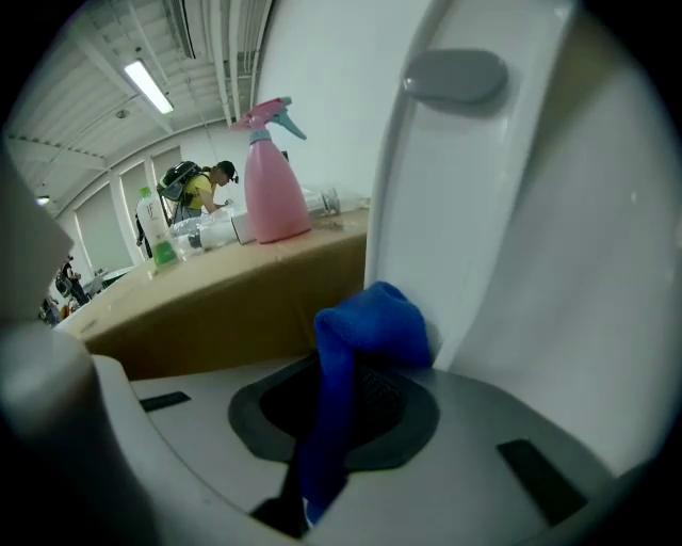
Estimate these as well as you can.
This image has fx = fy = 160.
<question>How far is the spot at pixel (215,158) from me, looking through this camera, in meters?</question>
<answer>Depth: 2.15m.</answer>
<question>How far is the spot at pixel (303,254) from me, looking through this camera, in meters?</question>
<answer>Depth: 0.11m.</answer>
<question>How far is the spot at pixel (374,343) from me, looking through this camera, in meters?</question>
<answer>Depth: 0.08m.</answer>
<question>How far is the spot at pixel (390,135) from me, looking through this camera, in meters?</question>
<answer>Depth: 0.06m.</answer>
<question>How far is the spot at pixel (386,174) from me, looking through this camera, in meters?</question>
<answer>Depth: 0.07m.</answer>
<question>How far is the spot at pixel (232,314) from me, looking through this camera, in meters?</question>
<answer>Depth: 0.09m.</answer>
